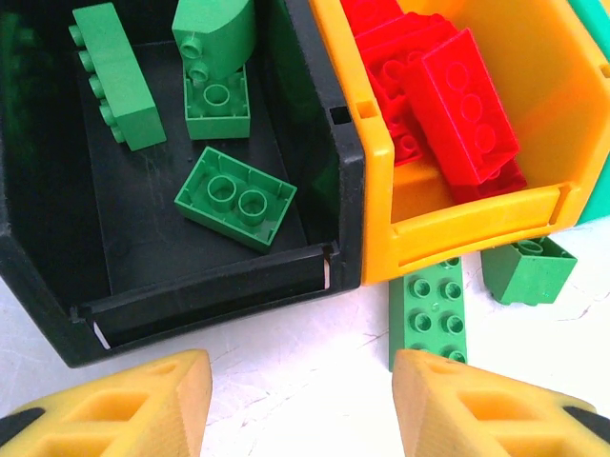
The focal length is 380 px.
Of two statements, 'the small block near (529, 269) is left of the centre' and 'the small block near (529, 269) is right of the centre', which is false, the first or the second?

the first

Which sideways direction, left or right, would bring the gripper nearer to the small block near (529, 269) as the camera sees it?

right

